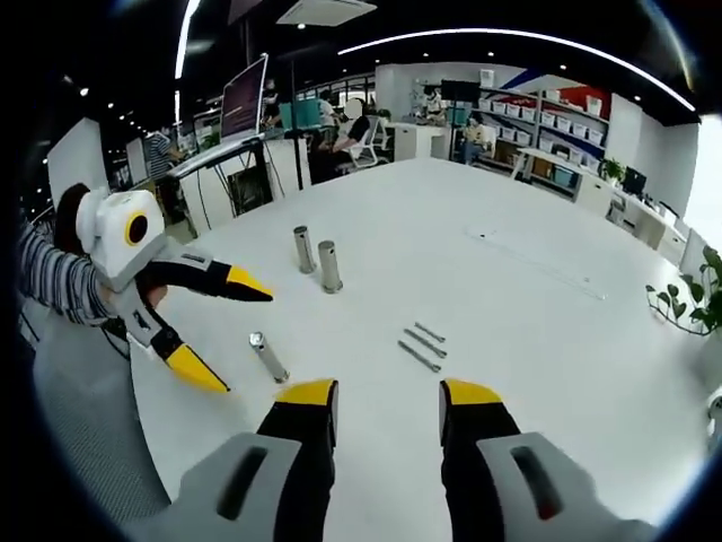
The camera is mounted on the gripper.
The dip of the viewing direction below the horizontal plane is 38°.
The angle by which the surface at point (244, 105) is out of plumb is 13°.
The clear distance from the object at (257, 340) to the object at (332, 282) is 11.7 cm.
